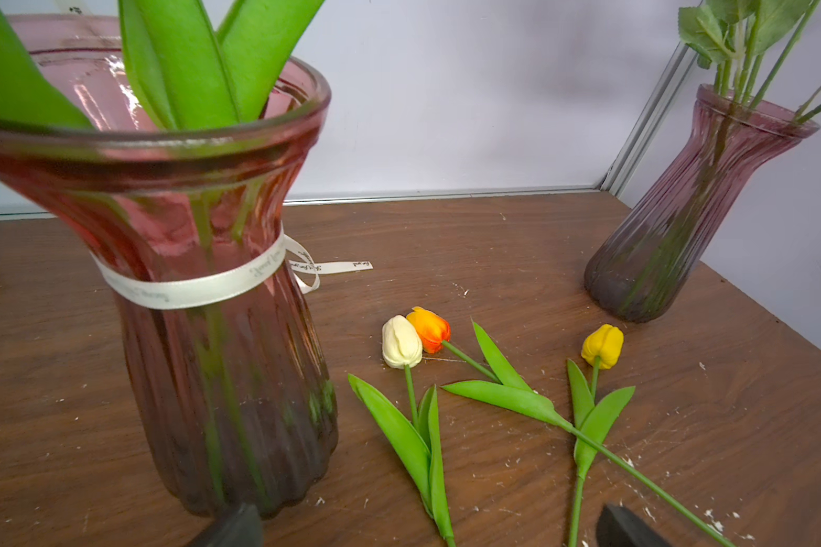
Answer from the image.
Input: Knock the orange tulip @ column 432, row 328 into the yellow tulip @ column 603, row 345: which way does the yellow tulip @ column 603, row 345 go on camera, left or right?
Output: right
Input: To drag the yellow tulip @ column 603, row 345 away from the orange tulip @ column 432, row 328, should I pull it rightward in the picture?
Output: yes
